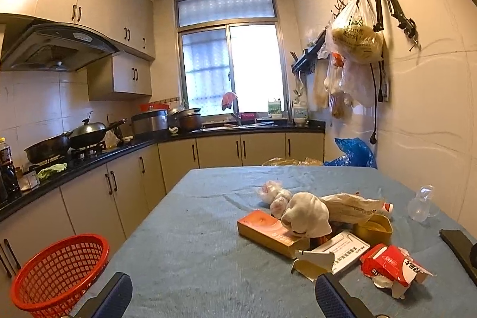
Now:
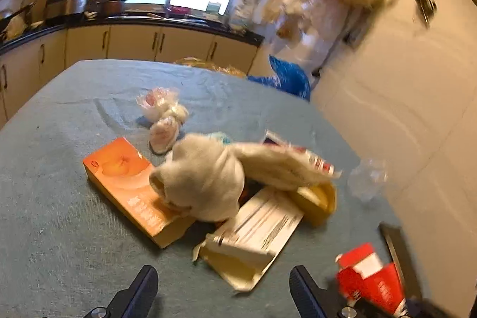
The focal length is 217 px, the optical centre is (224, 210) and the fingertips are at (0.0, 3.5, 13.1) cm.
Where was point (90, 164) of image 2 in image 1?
[243, 221]
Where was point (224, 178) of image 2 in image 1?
[317, 208]
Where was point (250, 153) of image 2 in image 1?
[328, 199]
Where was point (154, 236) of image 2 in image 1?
[289, 248]
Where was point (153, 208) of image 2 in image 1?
[285, 236]
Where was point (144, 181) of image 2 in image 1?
[276, 227]
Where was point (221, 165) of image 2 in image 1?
[313, 202]
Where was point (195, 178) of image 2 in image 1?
[303, 210]
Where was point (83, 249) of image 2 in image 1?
[245, 263]
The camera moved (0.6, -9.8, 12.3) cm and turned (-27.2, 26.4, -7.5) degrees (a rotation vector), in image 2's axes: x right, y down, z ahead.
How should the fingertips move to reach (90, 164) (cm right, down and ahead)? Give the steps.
Match in image 1: (243, 221)
Lens distortion: too large to triangulate
Depth by eye ≈ 15.7 cm
Right of the camera ≈ -11.4 cm
Down from the camera ≈ -4.0 cm
Offset = (right, down, depth) - fingertips = (-11.4, -4.0, 15.7) - (0.0, 3.5, 13.1) = (-11.4, -7.5, 2.6) cm
Between the fingers? no
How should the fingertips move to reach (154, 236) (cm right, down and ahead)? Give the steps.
Match in image 1: (289, 248)
Lens distortion: small
Corrected for the turn = (289, 248) rotated by (27.2, -26.4, 7.5) degrees = (187, 143)
Shift in y = 143 - 236 = -93 px
Pixels from centre = 143 - 210 = -67 px
Depth = (focal length × move down - pixels from centre × move ahead) / shift = (217 × (-9.8) - (-67) × 12.3) / (-93) = (-2126.6 - (-824.1)) / (-93) = -1302.5 / (-93) = 14.0 cm
Right of the camera ≈ -4.7 cm
Down from the camera ≈ 1.8 cm
Offset = (right, down, depth) - fingertips = (-4.7, 1.8, 14.0) - (0.0, 3.5, 13.1) = (-4.7, -1.7, 0.9) cm
Between the fingers? no
